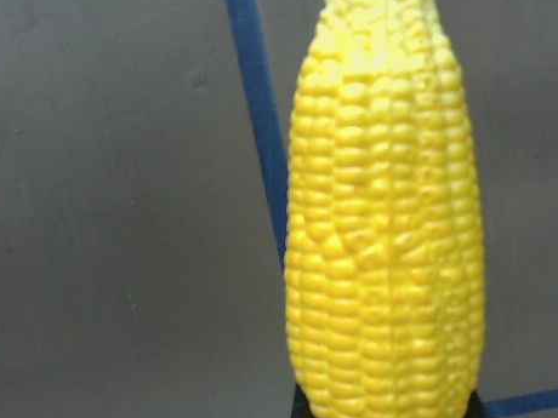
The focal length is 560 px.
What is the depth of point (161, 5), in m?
0.189
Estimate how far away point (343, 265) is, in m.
0.122
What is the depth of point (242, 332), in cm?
22.8
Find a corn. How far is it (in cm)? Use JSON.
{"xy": [385, 270], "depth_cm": 12.0}
